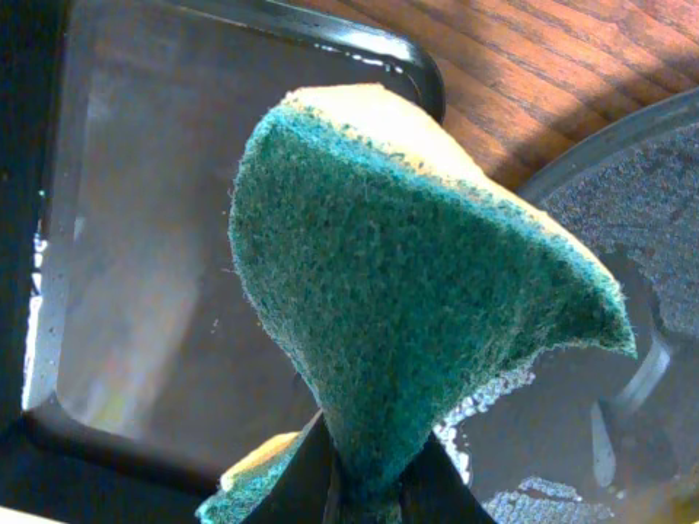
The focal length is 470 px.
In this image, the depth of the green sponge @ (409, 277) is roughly 7 cm.
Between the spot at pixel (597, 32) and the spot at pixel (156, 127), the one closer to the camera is the spot at pixel (597, 32).
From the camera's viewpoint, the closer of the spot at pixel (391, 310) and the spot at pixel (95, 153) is the spot at pixel (391, 310).
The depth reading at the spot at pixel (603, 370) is 24 cm.
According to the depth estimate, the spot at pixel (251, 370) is 26 cm from the camera.
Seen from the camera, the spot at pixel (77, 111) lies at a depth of 24 cm.
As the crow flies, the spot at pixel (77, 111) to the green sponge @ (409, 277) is 24 cm.
